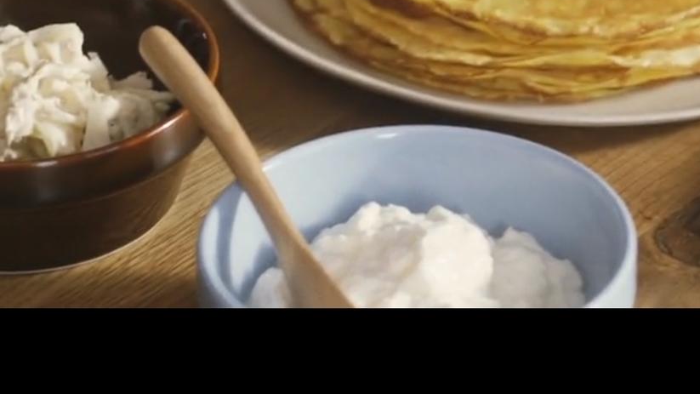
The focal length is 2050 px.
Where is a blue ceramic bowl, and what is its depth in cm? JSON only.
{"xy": [418, 188], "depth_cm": 61.2}
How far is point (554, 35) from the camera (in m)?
0.671
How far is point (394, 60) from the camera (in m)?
0.693
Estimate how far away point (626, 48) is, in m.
0.680
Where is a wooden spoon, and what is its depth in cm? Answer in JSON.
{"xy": [242, 164], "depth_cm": 57.4}
